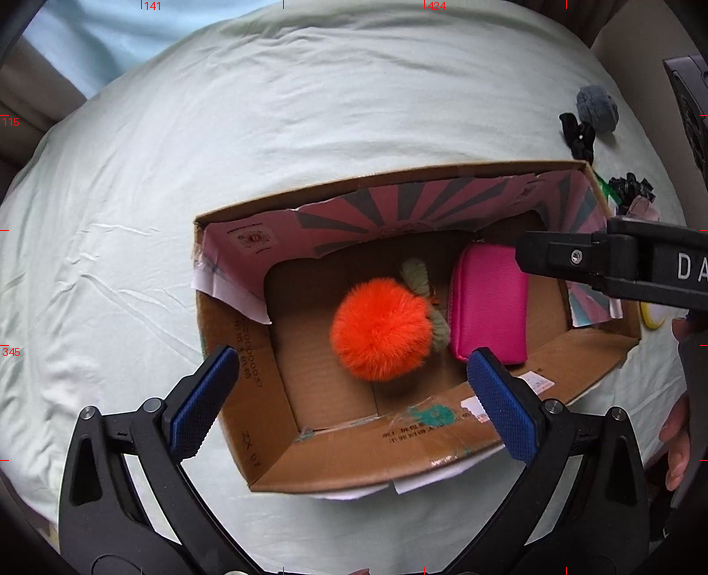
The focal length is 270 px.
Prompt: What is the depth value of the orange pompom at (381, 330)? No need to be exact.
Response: 0.18 m

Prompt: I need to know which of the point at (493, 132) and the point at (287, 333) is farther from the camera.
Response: the point at (493, 132)

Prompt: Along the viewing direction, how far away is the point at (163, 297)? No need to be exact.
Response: 0.24 m

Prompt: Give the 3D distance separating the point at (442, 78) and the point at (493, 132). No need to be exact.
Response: 0.12 m

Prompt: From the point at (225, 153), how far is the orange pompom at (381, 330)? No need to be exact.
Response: 0.27 m

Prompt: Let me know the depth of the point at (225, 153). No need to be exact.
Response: 0.28 m

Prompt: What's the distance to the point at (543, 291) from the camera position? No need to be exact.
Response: 0.22 m

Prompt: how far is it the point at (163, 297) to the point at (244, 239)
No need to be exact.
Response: 0.16 m

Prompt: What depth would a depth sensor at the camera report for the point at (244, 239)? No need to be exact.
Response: 0.17 m

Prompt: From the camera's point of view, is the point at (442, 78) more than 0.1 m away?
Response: yes

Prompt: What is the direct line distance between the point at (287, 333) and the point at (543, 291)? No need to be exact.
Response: 0.24 m

